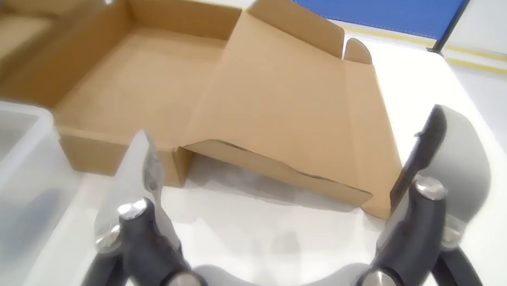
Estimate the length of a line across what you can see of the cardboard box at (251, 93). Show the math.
Real size ≈ 48.9 cm
Opposite edges: (32, 59), (386, 114)
Size in pixels = √((386 - 32)² + (114 - 59)²) = 358 px
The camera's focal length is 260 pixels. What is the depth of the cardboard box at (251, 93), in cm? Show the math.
Distance = focal length × real size / size in pixels = 260 × 48.9 / 358 = 35.5 cm
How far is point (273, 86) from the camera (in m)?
0.357
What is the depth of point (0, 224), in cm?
17.1
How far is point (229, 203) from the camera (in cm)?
28.1
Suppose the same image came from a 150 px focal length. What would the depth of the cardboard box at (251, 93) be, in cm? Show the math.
Distance = focal length × real size / size in pixels = 150 × 48.9 / 358 = 20.5 cm
